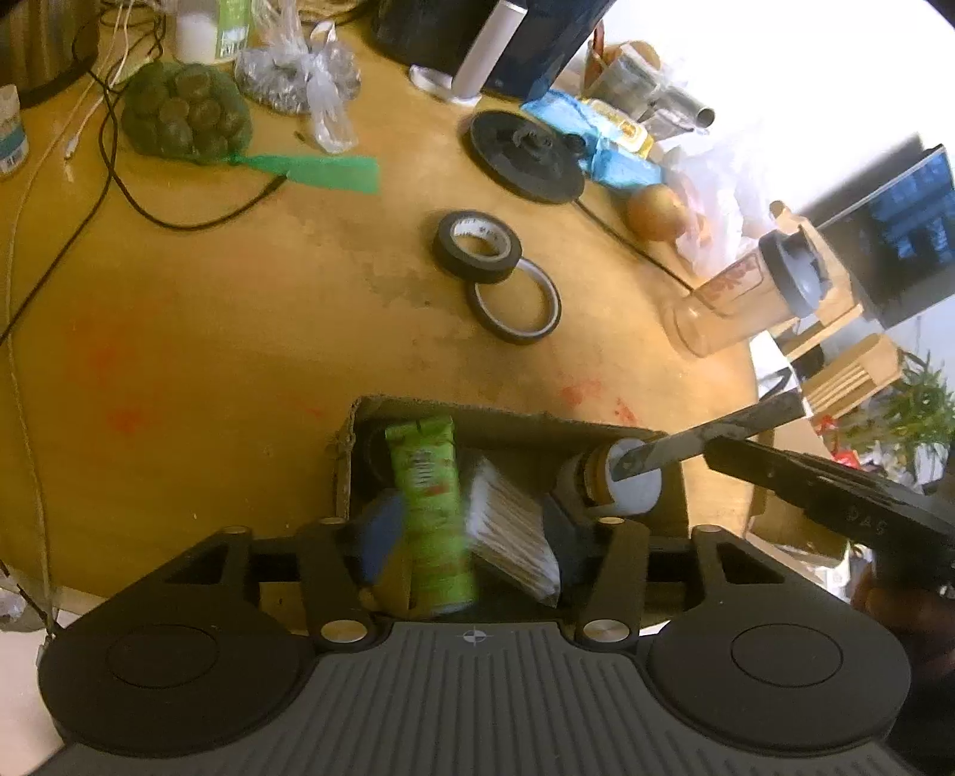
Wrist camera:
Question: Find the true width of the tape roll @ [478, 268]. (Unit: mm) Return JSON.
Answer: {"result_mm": 70}

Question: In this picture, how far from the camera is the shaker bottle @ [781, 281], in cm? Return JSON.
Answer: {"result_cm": 33.3}

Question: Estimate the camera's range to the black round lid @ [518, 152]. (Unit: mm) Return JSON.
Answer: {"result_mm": 424}

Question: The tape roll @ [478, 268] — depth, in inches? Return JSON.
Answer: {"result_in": 13.2}

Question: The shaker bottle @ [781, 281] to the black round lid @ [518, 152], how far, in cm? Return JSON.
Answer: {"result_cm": 29.8}

